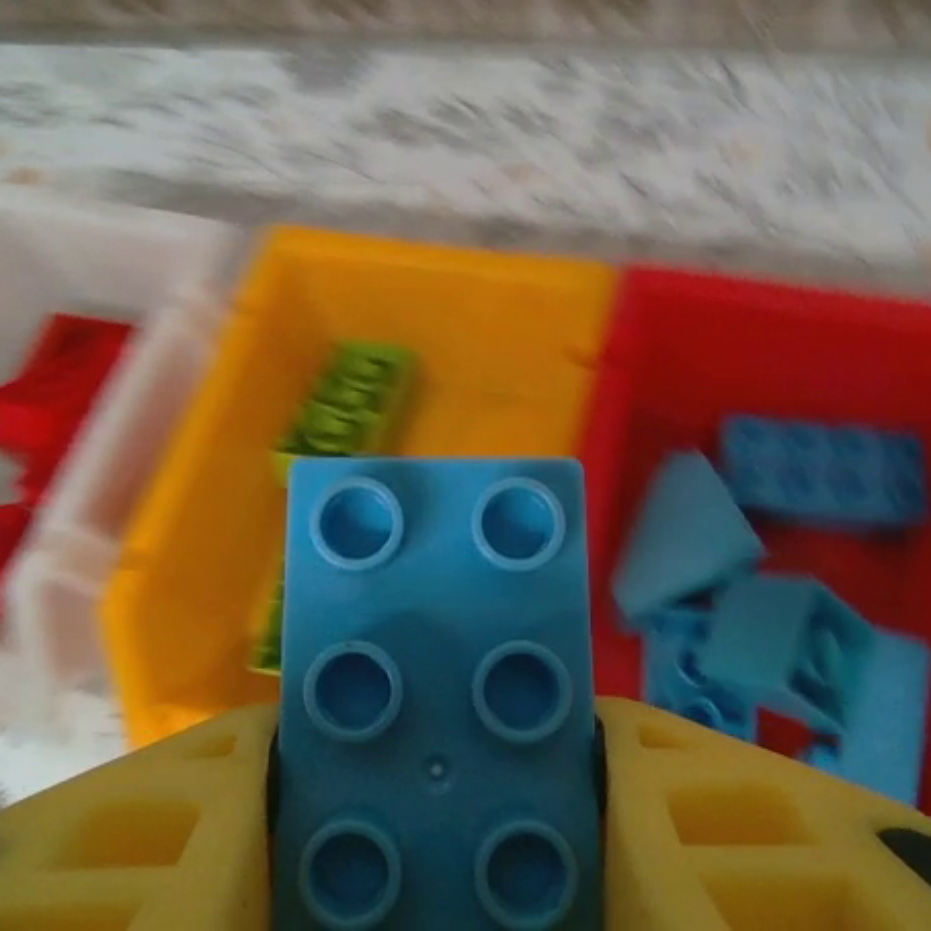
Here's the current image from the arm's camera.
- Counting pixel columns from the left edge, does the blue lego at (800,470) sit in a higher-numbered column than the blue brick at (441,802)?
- yes
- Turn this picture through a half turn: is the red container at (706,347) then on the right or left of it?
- left
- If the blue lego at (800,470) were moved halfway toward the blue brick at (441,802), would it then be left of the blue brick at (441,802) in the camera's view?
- no
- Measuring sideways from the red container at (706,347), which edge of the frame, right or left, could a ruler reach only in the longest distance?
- left
